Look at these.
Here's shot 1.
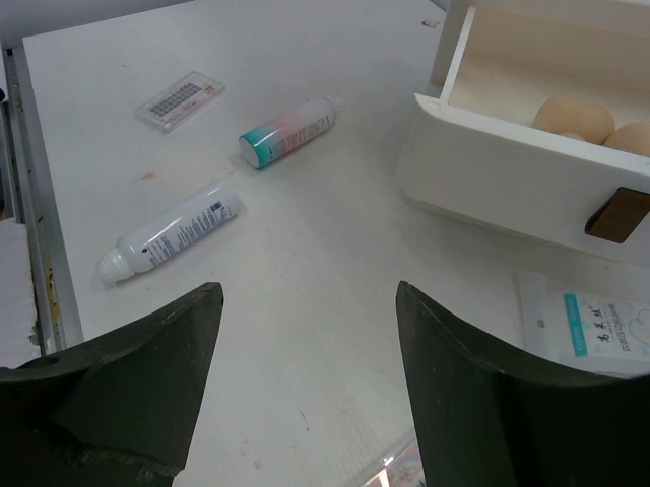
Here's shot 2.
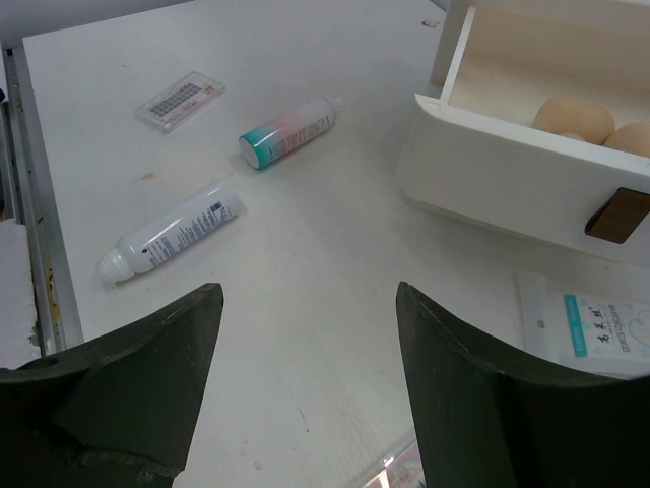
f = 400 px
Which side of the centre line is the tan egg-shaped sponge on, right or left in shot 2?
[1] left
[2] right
[2] right

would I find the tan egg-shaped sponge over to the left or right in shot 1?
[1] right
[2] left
[1] right

